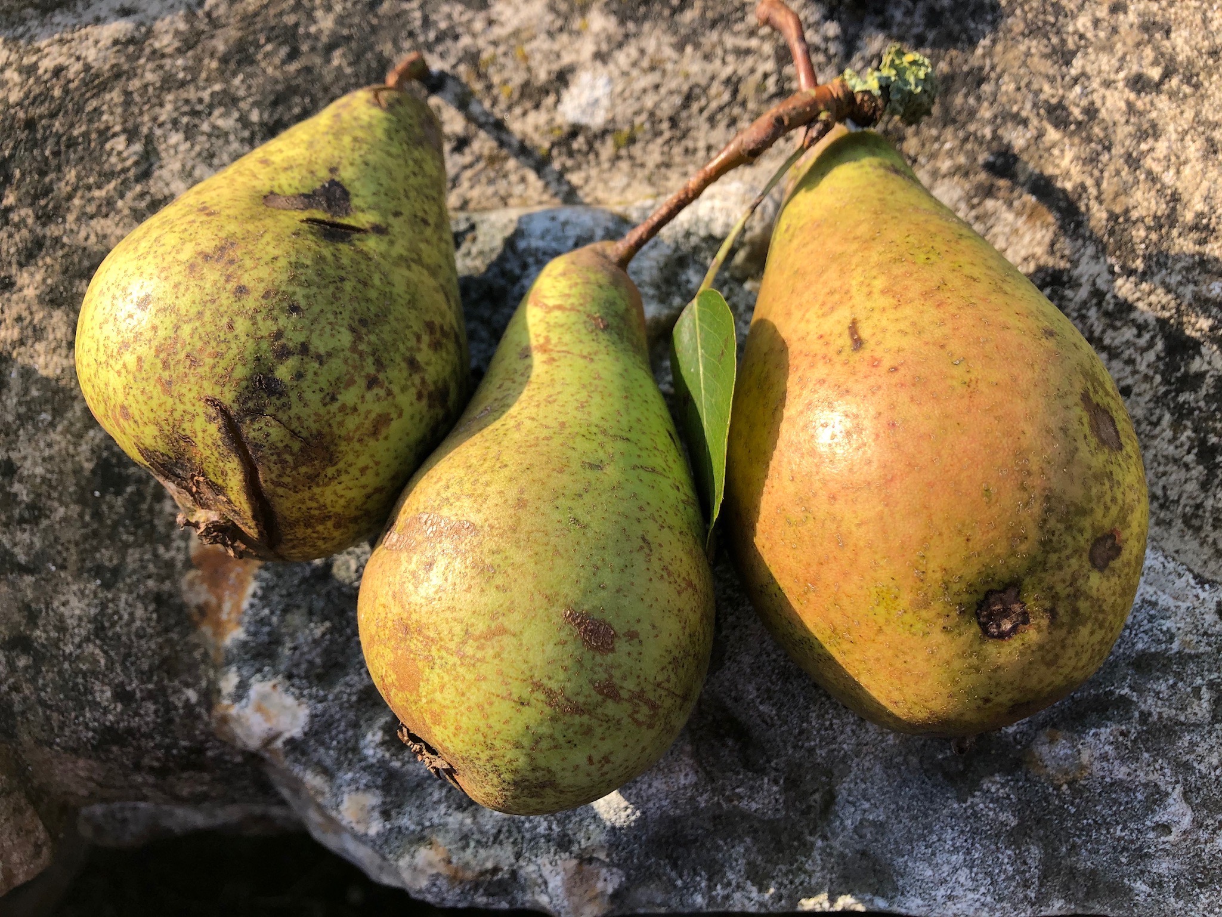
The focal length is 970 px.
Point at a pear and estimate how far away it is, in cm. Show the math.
Pixel: (927, 461)
Opposite edges: (834, 138), (1000, 725)
Size in pixels = sqrt((1000 - 834)^2 + (725 - 138)^2) = 610 px
Real size ≈ 8.5 cm
Distance = focal length * real size / size in pixels = 970 * 8.5 / 610 = 13.5 cm
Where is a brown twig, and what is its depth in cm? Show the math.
Pixel: (755, 147)
Opposite edges: (611, 255), (868, 93)
Size in pixels = sqrt((868 - 611)^2 + (255 - 93)^2) = 304 px
Real size ≈ 5.3 cm
Distance = focal length * real size / size in pixels = 970 * 5.3 / 304 = 16.9 cm
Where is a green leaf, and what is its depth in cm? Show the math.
Pixel: (705, 390)
Opposite edges: (703, 292), (710, 544)
Size in pixels = sqrt((710 - 703)^2 + (544 - 292)^2) = 252 px
Real size ≈ 4.1 cm
Distance = focal length * real size / size in pixels = 970 * 4.1 / 252 = 15.8 cm
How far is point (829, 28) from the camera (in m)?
0.199
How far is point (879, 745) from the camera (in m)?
0.174
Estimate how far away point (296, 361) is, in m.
0.143
